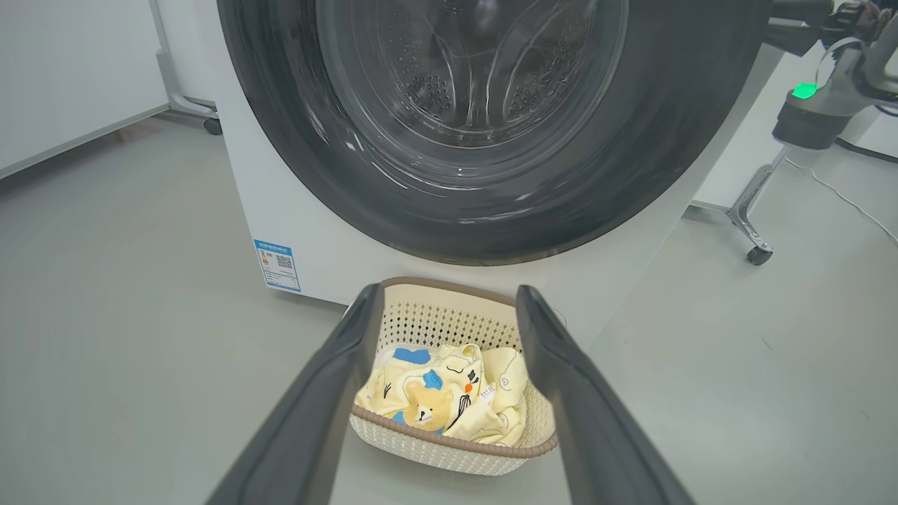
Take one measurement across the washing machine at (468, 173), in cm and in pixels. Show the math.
Actual size ≈ 58.7 cm
Opposite edges: (233, 173), (706, 173)
Apparent size = 706 − 233 = 473 px
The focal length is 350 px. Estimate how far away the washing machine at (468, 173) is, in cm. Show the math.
Distance = focal length × actual size ÷ apparent size = 350 × 58.7 ÷ 473 = 43.4 cm
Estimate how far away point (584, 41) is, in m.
0.32
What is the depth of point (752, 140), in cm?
95.1
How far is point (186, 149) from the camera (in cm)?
103.5
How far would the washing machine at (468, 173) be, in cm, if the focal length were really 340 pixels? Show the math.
Distance = focal length × actual size ÷ apparent size = 340 × 58.7 ÷ 473 = 42.2 cm
